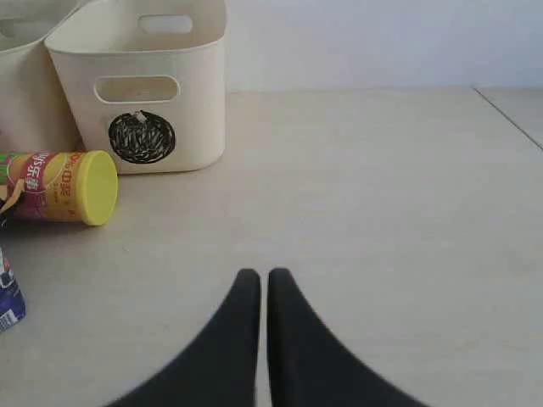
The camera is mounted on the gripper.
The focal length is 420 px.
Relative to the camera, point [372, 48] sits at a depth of 634 mm.
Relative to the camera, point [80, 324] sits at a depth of 319 mm.
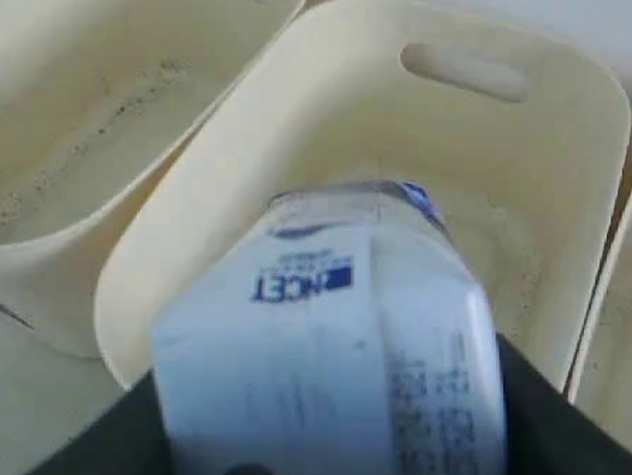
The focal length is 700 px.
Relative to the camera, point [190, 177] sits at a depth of 321 mm.
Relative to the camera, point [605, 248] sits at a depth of 275 mm.
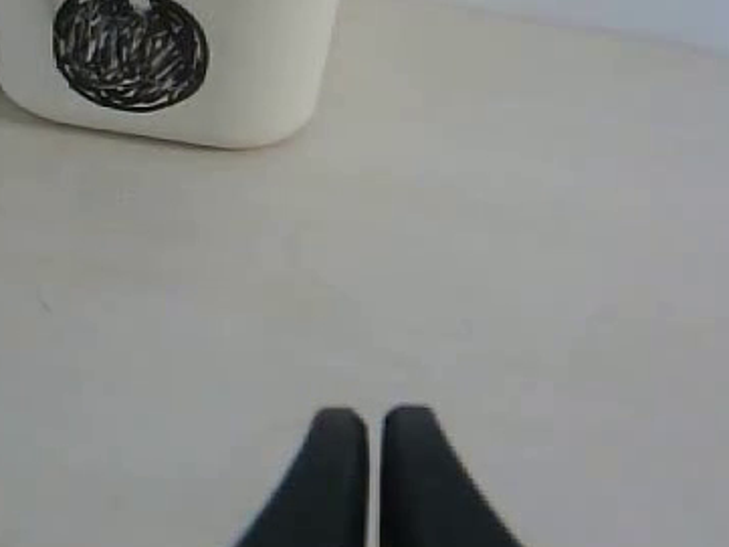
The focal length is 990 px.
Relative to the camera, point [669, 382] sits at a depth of 407 mm.
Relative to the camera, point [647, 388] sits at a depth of 403 mm.
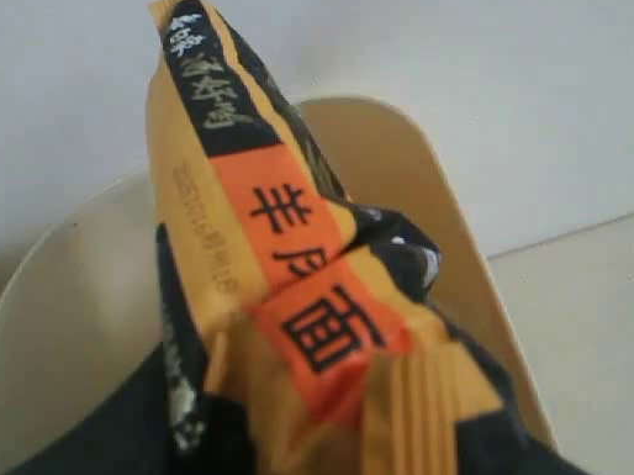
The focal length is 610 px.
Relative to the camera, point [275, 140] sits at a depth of 90 mm.
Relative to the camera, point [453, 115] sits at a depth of 232 mm.
